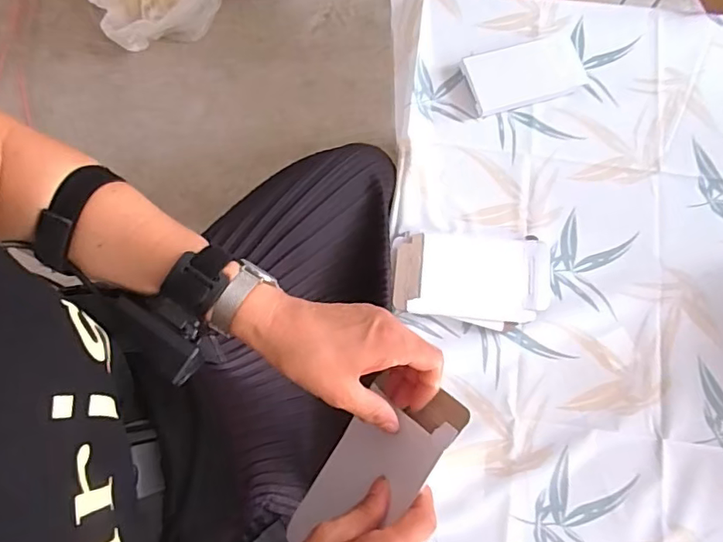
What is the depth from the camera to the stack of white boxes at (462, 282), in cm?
65.4
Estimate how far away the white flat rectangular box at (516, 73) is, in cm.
73.8
